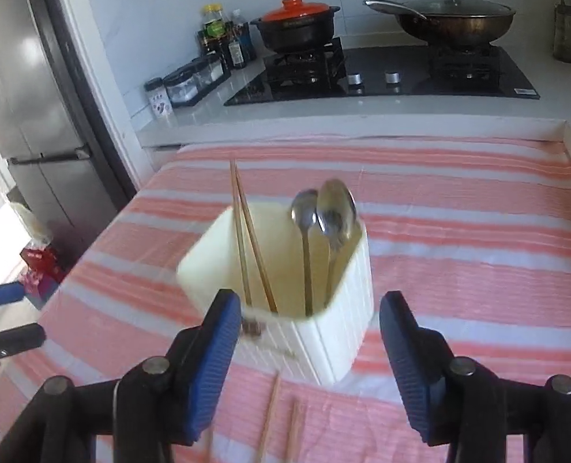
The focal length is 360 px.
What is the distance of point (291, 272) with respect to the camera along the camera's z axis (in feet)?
1.26

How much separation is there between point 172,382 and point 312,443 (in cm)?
27.9

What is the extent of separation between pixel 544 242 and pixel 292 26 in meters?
0.75

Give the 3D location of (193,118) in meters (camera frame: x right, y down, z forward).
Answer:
(-0.236, -0.282, 0.844)

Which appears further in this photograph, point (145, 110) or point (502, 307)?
point (145, 110)

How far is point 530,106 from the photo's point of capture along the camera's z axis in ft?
1.79

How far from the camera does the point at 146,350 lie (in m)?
0.41

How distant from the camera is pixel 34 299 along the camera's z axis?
5.135 feet

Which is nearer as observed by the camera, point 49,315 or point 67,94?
point 49,315

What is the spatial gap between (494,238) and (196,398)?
44.7 cm

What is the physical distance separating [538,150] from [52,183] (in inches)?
60.37

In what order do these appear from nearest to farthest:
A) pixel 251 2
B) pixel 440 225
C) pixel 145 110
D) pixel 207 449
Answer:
pixel 207 449 < pixel 440 225 < pixel 145 110 < pixel 251 2

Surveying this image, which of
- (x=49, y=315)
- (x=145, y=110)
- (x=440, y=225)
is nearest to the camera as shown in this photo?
(x=440, y=225)

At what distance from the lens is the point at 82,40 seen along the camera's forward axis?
66.1 centimetres

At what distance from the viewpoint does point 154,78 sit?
92.2 centimetres

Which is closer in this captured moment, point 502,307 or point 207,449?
point 207,449

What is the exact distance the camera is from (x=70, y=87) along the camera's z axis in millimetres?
754

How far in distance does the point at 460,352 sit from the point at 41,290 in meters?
1.88

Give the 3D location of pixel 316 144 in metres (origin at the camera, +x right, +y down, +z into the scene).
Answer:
(0.062, -0.175, 0.693)

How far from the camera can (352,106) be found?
68.7 cm

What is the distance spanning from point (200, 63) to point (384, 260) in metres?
0.84

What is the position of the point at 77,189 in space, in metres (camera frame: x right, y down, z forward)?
(-0.744, -0.136, 1.103)

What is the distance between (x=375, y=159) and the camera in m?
0.61
